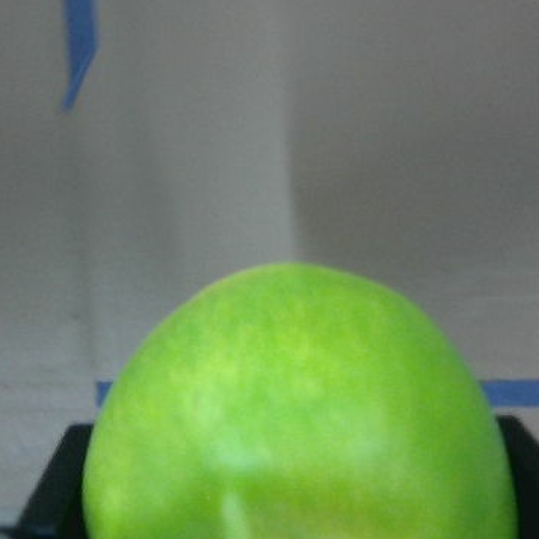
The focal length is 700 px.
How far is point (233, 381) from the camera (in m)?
0.125
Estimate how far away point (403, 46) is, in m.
0.210
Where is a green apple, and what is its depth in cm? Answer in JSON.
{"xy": [299, 412], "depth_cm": 12.1}
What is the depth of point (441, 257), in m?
0.221
